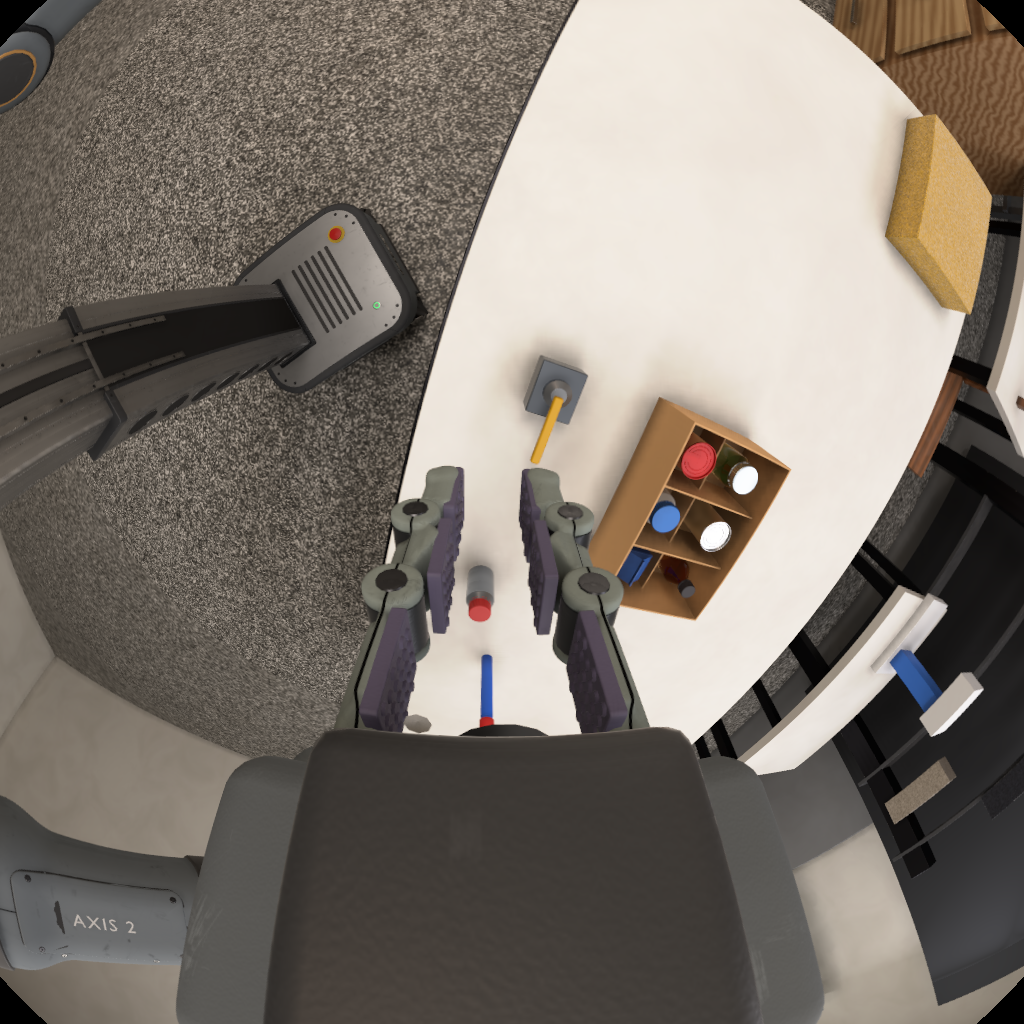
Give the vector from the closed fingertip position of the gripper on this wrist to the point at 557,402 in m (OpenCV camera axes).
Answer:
(0.061, -0.133, 0.341)

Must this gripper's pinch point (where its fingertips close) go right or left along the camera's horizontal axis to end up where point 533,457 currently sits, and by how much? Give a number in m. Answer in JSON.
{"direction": "right", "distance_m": 0.033}

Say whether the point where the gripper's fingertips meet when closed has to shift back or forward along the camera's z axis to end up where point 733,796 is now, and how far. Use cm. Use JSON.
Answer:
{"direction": "back", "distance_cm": 10.0}

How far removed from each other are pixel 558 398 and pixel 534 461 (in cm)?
8.5

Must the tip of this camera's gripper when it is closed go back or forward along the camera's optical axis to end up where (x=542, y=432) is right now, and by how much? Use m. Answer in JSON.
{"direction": "forward", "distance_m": 0.360}

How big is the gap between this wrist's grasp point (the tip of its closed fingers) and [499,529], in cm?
50.9

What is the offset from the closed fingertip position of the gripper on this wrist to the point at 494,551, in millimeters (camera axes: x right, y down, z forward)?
(-22, 61, 528)

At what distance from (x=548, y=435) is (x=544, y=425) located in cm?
1.4

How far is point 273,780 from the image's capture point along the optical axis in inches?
1.53

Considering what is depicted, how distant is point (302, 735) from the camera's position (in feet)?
7.602

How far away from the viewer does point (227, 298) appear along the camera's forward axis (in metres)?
0.649

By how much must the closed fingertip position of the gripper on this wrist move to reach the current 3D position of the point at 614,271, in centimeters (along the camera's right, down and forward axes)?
(13.9, -31.4, 32.6)

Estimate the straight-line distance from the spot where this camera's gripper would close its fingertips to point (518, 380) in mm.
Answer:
435

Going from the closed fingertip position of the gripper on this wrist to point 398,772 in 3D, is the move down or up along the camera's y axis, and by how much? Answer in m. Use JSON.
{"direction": "down", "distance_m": 0.016}

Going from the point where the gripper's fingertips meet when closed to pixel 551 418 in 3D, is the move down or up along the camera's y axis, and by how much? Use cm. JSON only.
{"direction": "up", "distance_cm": 11.5}

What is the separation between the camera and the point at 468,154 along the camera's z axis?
0.923 m

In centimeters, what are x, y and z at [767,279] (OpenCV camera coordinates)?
(37.2, -33.9, 46.1)

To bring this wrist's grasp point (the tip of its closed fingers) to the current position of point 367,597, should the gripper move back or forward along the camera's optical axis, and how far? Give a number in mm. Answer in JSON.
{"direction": "back", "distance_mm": 51}

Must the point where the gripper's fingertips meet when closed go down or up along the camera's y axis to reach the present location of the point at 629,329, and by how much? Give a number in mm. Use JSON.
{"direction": "up", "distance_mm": 246}
